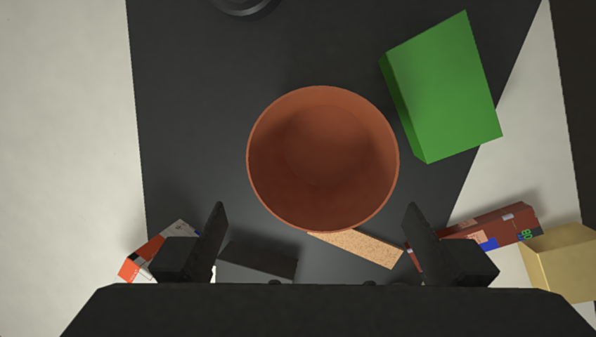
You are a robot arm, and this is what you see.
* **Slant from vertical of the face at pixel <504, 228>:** 90°
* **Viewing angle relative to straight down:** 20°
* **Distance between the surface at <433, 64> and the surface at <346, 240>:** 20.2 cm
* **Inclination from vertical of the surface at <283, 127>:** 14°
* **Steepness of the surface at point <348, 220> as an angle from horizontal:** 88°
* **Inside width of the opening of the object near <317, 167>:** 11.6 cm
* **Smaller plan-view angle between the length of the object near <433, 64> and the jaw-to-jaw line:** 64°
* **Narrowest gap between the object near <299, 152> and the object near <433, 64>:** 2.6 cm
